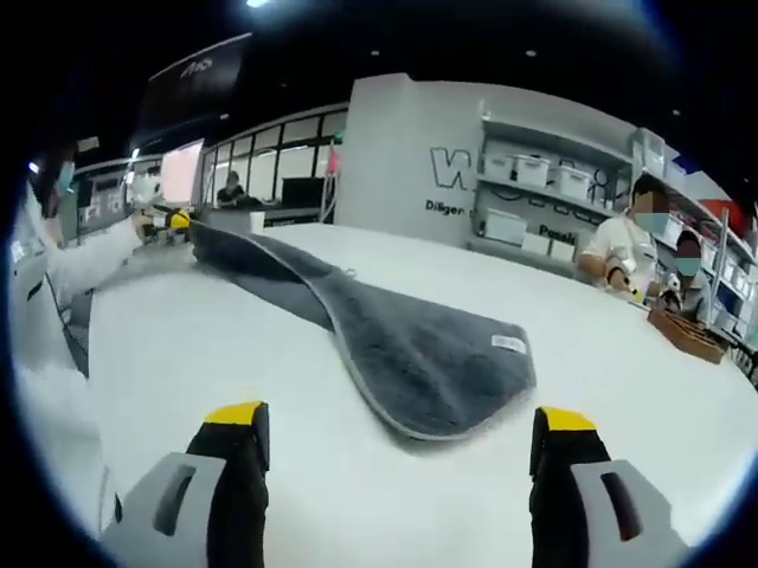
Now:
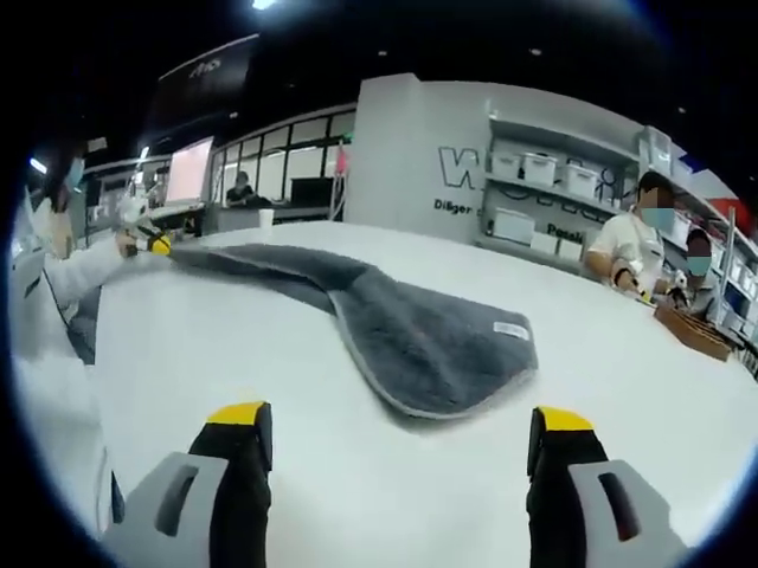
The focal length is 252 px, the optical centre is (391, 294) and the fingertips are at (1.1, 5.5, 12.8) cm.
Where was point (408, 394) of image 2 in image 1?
[408, 416]
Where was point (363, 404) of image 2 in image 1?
[361, 423]
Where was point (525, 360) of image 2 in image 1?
[523, 378]
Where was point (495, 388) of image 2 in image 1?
[495, 409]
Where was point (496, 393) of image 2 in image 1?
[496, 414]
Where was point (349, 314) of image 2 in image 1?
[347, 329]
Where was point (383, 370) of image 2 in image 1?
[382, 391]
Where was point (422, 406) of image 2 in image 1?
[422, 428]
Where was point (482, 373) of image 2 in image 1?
[482, 394]
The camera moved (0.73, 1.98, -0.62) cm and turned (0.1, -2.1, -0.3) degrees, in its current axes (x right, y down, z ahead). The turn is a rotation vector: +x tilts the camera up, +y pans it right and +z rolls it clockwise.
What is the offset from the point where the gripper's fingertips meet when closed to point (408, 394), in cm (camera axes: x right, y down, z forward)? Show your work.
In image 1: (408, 416)
Lens distortion: too large to triangulate
Estimated depth: about 19.2 cm
Right of the camera: about 1.3 cm
Down from the camera: about 8.1 cm
Offset = (right, down, depth) - fingertips = (1.3, 8.1, 19.2) - (1.1, 5.5, 12.8) = (0.2, 2.6, 6.4) cm
Between the fingers? no
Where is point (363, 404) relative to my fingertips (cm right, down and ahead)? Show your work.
In image 1: (361, 423)
Lens distortion: too large to triangulate
Estimated depth: about 18.7 cm
Right of the camera: about -2.3 cm
Down from the camera: about 8.8 cm
Offset = (right, down, depth) - fingertips = (-2.3, 8.8, 18.7) - (1.1, 5.5, 12.8) = (-3.4, 3.3, 5.9) cm
Between the fingers? no
